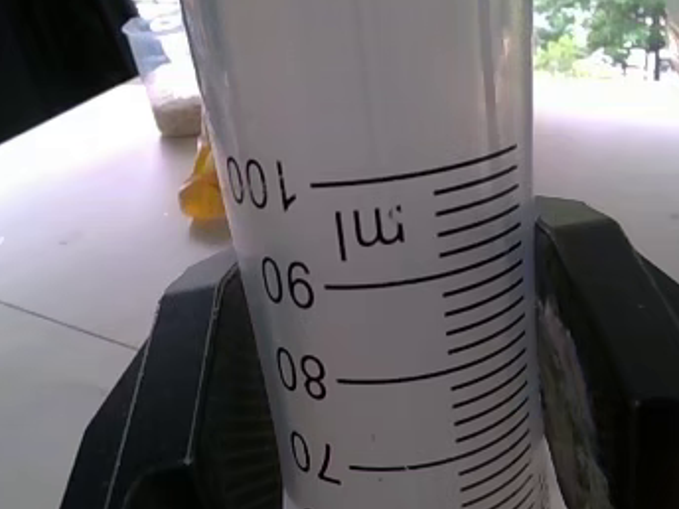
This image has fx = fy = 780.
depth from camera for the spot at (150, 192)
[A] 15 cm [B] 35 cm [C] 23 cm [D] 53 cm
D
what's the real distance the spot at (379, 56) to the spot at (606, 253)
3 cm
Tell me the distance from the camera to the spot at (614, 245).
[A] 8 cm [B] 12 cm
A
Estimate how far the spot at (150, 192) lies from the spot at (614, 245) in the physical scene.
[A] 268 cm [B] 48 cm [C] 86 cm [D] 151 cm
B
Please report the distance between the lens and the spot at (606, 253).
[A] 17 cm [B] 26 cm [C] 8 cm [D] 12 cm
C
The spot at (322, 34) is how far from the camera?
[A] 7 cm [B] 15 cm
A
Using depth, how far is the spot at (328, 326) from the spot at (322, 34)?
3 cm
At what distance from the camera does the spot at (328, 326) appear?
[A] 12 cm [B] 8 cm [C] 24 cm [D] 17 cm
B
